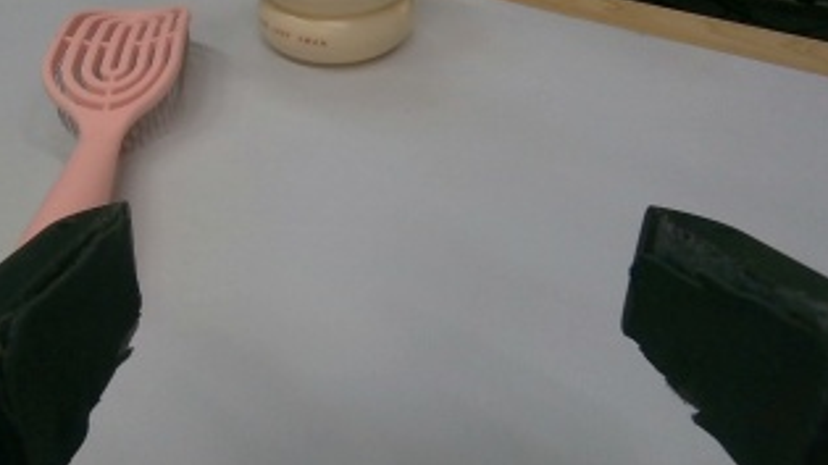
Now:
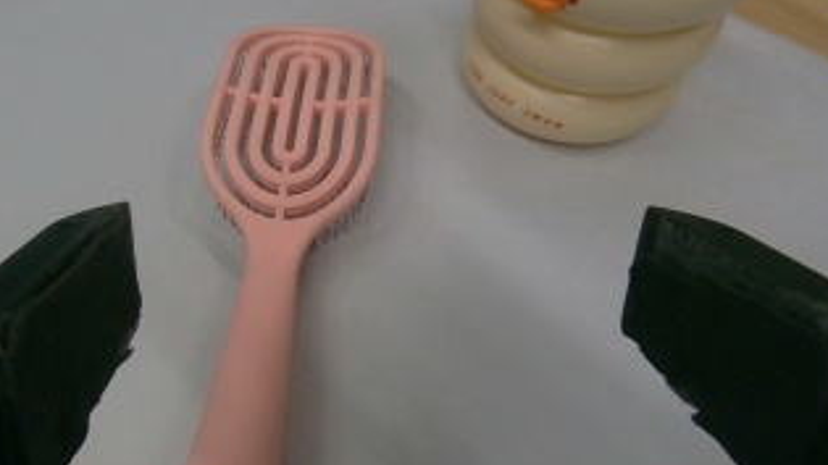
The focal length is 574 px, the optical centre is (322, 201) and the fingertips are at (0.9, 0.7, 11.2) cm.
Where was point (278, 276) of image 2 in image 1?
[104, 142]
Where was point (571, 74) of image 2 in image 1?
[323, 0]
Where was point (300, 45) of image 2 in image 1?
[125, 17]
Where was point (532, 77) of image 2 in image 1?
[298, 11]
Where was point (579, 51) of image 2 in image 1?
out of view
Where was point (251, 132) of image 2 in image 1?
[84, 62]
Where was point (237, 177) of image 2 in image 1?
[73, 89]
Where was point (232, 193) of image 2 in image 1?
[69, 99]
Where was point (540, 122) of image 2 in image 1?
[310, 44]
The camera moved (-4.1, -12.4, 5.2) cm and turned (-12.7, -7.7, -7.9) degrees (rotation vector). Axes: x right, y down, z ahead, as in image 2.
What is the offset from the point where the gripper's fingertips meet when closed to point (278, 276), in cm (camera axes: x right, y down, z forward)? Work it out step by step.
In image 1: (104, 142)
Lens distortion: small
With the camera's turn undone = (104, 142) rotated by (12.7, 7.7, 7.9) degrees = (198, -12)
Disparity in y = -12 - 276 = -288 px
Pixels from centre = -12 - 201 = -213 px
Depth = (focal length * move down - pixels from centre * move ahead) / disparity = (574 * (-12.4) - (-213) * 5.2) / (-288) = (-7117.6 - (-1107.6)) / (-288) = -6010 / (-288) = 20.9 cm
Right of the camera = (x - centre x) * depth / focal length = (278 - 322) * 20.9 / 574 = -1.6 cm
Down from the camera = (y - centre y) * depth / focal length = (276 - 201) * 20.9 / 574 = 2.7 cm
From the fingertips = (right, down, depth) - fingertips = (-1.6, 2.7, 20.9) - (0.9, 0.7, 11.2) = (-2.5, 2.0, 9.7) cm
Between the fingers? no
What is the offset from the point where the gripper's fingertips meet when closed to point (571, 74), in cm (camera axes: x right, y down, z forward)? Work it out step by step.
In image 1: (323, 0)
Lens distortion: small
With the camera's turn undone = (323, 0) rotated by (12.7, 7.7, 7.9) degrees = (446, -153)
Disparity in y = -153 - 74 = -227 px
Pixels from centre = -153 - 201 = -354 px
Depth = (focal length * move down - pixels from centre * move ahead) / disparity = (574 * (-12.4) - (-354) * 5.2) / (-227) = (-7117.6 - (-1840.8)) / (-227) = -5276.8 / (-227) = 23.2 cm
Right of the camera = (x - centre x) * depth / focal length = (571 - 322) * 23.2 / 574 = 10.1 cm
Down from the camera = (y - centre y) * depth / focal length = (74 - 201) * 23.2 / 574 = -5.1 cm
From the fingertips = (right, down, depth) - fingertips = (10.1, -5.1, 23.2) - (0.9, 0.7, 11.2) = (9.2, -5.8, 12.0) cm
Between the fingers? no
